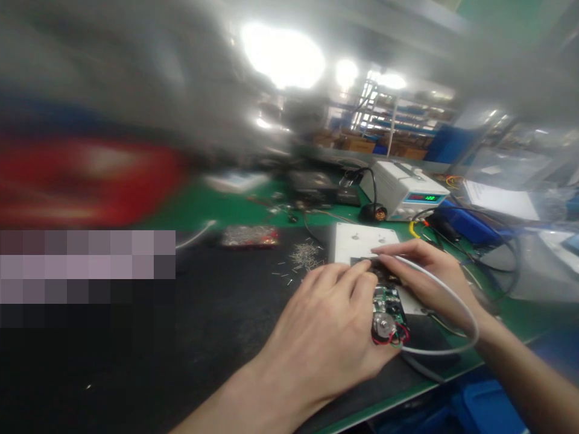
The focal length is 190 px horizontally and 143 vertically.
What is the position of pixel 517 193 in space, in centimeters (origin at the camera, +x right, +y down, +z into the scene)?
(74.5, -10.4, 45.5)

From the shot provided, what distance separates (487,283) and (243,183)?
2.211 ft

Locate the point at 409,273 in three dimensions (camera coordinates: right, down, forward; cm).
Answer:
(14.1, 9.0, 19.8)

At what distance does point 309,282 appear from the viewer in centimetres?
20.8

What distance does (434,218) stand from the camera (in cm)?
47.8

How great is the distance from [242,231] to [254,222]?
48 millimetres

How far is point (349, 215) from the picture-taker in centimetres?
50.2

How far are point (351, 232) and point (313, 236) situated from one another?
0.109 metres

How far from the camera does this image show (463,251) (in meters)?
0.379

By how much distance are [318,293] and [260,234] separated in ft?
0.775

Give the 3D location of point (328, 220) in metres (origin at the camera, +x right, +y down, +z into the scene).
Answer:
(0.098, 0.012, 0.473)

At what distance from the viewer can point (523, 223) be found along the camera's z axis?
1.261ft

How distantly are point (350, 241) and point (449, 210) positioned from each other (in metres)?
0.416

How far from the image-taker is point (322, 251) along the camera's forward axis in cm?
38.2

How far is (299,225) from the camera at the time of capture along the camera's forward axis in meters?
0.451

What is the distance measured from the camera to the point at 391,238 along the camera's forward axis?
0.317 m

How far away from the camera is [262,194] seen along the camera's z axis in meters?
0.549
